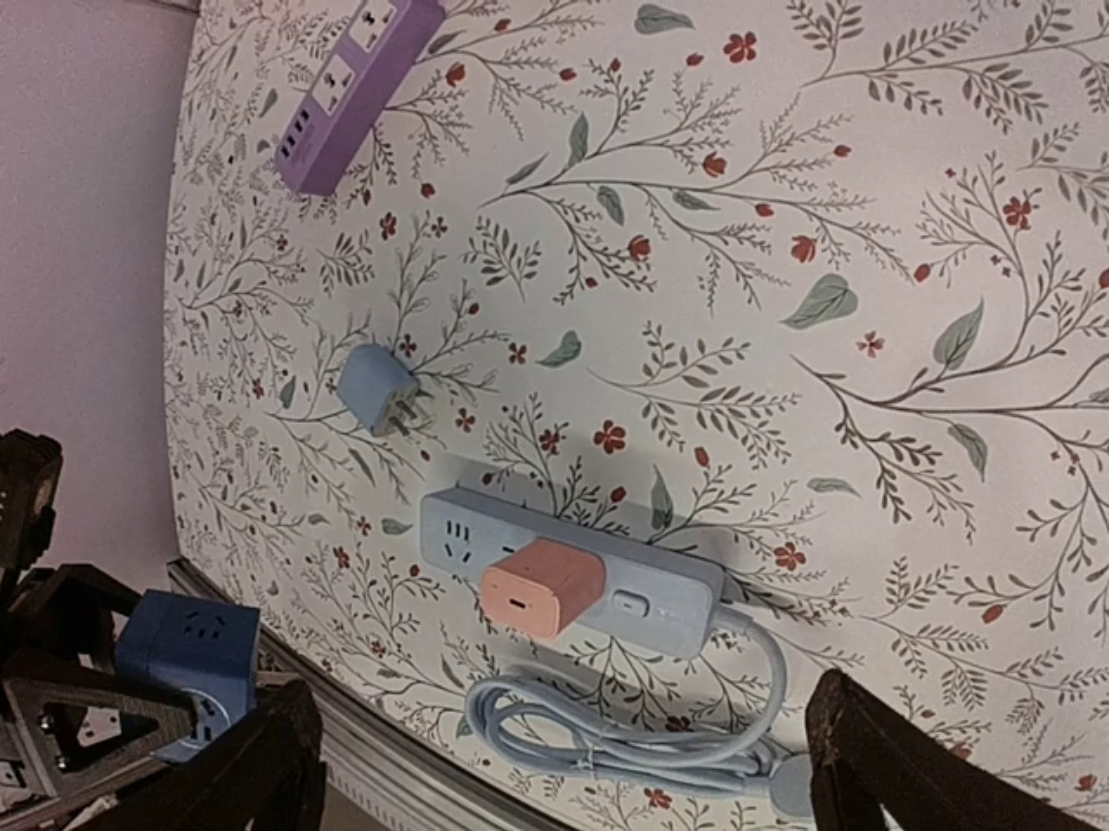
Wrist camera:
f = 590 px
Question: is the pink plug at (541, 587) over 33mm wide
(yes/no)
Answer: yes

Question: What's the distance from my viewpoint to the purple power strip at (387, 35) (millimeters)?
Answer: 299mm

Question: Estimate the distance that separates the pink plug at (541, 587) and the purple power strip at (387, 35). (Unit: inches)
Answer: 12.7in

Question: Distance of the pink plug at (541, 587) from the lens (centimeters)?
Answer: 24.1cm

